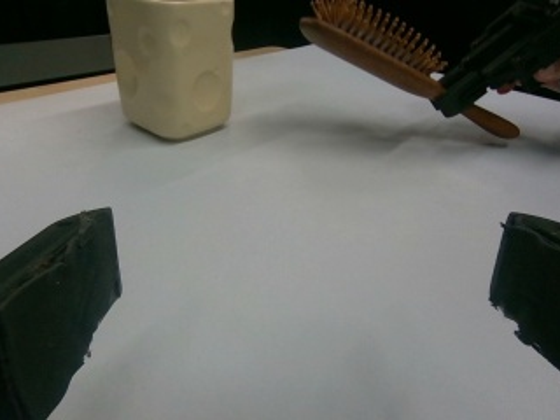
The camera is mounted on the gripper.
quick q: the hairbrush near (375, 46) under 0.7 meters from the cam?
Yes
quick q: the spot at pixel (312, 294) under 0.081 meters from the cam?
No
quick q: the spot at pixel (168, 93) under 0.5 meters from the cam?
Yes
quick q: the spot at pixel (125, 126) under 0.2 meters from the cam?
No
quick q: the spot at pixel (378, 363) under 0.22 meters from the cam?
Yes
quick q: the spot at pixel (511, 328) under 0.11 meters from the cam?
No
